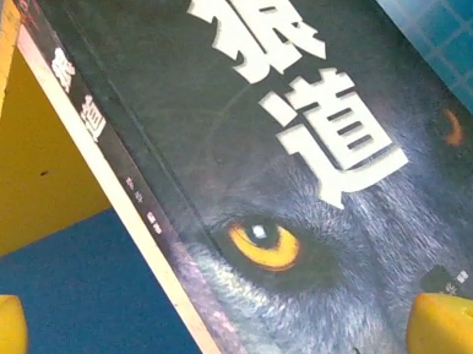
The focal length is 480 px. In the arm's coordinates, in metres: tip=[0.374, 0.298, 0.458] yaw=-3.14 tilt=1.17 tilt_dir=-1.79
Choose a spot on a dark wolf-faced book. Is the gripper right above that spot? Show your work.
Dark wolf-faced book: pixel (314, 184)
Where the gripper would land: (179, 341)
Error right in the image: about 0.040 m
Error up in the image: about 0.049 m
Image right, in the arm's axes = (cos(yaw), sin(yaw)) = (cos(-3.14), sin(-3.14)) = (-1.000, -0.002)
Image up, in the arm's axes = (-sin(yaw), cos(yaw)) = (0.002, -1.000)
Move = error right * image right + error up * image up = 0.040 * (-1.000, -0.002) + 0.049 * (0.002, -1.000) = (-0.040, -0.049) m
Goal = tip + move = (0.374, 0.298) + (-0.040, -0.049) = (0.334, 0.249) m
Length of the move = sqrt((-0.040)^2 + (-0.049)^2) = 0.063 m
Lined up (within 0.02 m)? 0.063 >= 0.02, so no
